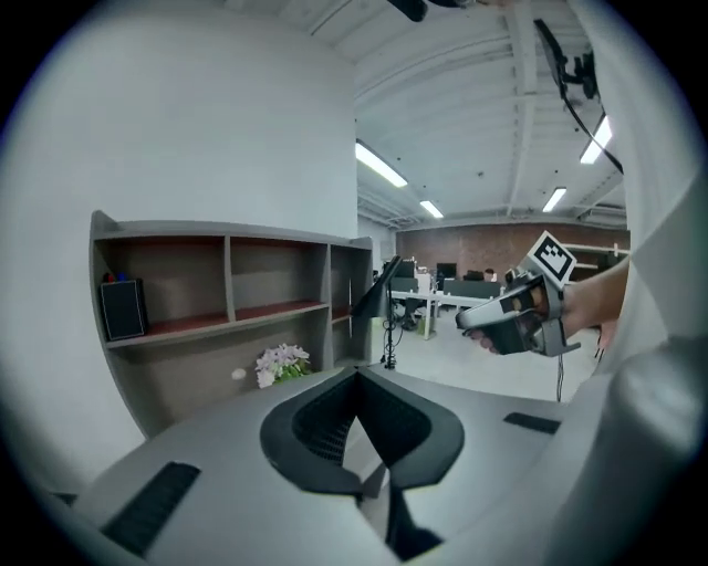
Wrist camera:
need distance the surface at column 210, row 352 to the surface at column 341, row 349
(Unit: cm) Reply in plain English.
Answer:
The 3D distance between the surface at column 210, row 352 and the surface at column 341, row 349 comes to 58.2 cm.
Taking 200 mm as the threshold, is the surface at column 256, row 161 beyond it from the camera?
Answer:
Yes.
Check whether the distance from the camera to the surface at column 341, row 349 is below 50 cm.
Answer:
No.
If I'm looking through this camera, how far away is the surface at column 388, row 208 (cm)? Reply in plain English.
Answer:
From the viewpoint of this photo, the surface at column 388, row 208 is 395.1 cm away.
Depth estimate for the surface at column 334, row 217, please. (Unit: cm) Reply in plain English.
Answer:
The surface at column 334, row 217 appears at a camera distance of 75.3 cm.
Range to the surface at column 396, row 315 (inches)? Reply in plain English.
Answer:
From the lens, the surface at column 396, row 315 is about 142.6 in away.
